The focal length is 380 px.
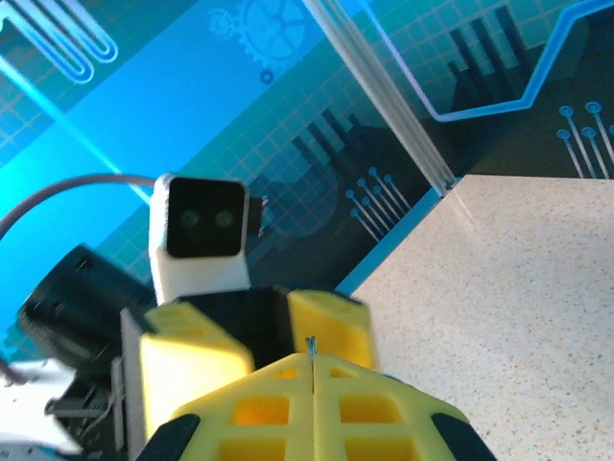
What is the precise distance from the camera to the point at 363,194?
842 mm

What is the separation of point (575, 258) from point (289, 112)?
1.802 ft

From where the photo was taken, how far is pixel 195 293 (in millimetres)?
187

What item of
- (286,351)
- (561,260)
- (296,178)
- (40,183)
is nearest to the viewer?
(286,351)

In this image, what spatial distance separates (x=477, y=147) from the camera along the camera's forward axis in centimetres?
73.2

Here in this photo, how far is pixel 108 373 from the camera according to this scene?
0.821 feet

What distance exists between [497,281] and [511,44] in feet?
1.10

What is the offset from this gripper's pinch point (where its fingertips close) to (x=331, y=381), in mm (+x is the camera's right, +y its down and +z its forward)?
(3, -5, -18)

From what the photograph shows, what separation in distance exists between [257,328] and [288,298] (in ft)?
0.08

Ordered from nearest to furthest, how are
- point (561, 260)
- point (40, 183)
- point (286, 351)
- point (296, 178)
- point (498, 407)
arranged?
point (286, 351) → point (498, 407) → point (561, 260) → point (40, 183) → point (296, 178)

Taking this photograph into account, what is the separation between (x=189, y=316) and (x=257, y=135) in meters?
0.64

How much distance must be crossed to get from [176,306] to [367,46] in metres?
0.75

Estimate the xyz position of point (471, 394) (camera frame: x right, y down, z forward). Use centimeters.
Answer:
(19.8, 19.4, 45.2)

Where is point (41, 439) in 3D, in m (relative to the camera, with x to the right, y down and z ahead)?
(-0.196, 0.151, 0.273)

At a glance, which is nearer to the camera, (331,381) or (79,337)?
(331,381)

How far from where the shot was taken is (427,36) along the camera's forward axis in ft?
2.06

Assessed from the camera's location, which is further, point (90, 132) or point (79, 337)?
point (90, 132)

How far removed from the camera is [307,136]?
30.67 inches

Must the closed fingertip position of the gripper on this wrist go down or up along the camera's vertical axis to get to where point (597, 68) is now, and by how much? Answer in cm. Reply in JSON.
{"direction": "up", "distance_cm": 23.8}

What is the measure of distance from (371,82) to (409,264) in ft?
1.27

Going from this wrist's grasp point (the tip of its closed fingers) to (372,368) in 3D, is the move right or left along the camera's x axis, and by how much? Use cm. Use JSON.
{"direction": "right", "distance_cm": 2.2}

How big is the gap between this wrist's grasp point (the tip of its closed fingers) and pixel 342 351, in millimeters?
61

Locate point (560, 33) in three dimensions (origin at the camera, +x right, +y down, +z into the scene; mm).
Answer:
(313, -249, 461)

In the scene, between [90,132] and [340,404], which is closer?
[340,404]

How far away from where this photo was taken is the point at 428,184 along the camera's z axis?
894mm

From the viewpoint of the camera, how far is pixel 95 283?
0.758 ft

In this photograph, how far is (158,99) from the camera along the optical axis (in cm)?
67.6
